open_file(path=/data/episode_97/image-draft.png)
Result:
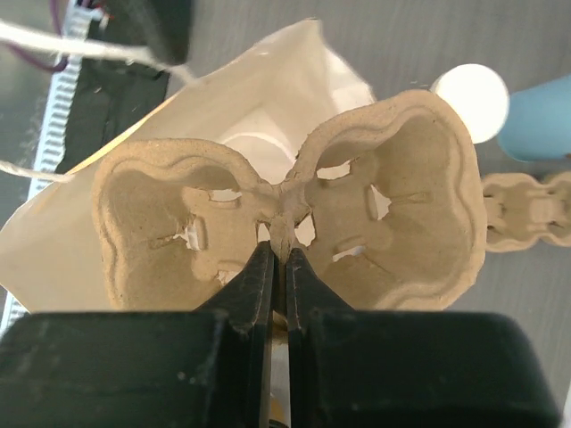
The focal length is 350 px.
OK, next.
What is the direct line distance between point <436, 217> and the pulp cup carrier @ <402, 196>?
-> 2.0 centimeters
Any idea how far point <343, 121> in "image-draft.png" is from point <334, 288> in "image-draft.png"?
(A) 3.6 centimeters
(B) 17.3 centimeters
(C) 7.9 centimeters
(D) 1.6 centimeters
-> (C) 7.9 centimeters
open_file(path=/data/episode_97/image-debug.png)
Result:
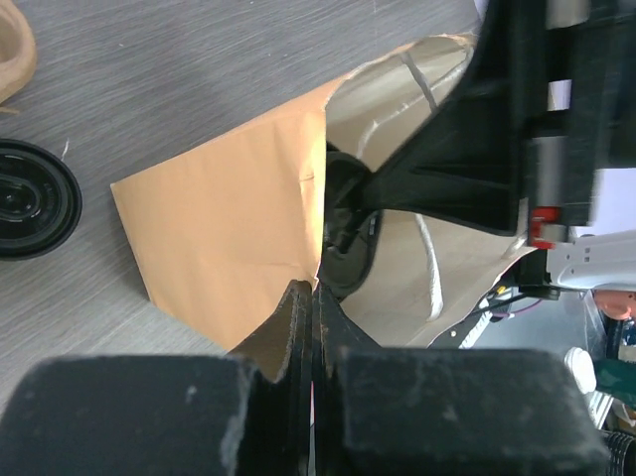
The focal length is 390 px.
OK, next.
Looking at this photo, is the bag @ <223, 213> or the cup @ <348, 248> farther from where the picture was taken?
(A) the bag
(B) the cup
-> (B) the cup
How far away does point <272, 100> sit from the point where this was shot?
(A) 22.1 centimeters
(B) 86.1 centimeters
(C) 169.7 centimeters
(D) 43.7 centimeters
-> (D) 43.7 centimeters
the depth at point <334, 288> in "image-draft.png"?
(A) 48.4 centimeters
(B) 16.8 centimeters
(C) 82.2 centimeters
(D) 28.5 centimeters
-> (B) 16.8 centimeters
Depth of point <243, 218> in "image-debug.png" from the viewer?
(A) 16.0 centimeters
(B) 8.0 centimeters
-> (A) 16.0 centimeters
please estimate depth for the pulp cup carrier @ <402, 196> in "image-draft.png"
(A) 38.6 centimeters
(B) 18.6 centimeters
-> (B) 18.6 centimeters
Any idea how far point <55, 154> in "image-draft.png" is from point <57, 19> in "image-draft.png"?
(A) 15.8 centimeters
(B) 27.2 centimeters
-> (A) 15.8 centimeters
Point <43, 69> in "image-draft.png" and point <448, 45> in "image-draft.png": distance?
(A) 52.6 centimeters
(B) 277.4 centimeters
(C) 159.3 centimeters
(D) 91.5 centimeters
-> (A) 52.6 centimeters
